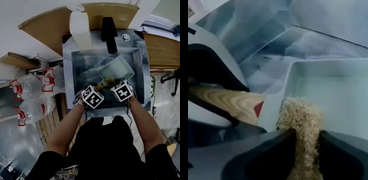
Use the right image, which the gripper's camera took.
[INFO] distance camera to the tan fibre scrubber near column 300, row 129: 105 mm.
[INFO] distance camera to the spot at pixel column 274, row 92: 201 mm.
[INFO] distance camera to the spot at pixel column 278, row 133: 101 mm.
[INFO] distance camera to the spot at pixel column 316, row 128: 96 mm.
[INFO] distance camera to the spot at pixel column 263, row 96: 151 mm.
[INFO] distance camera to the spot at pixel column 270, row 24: 267 mm.
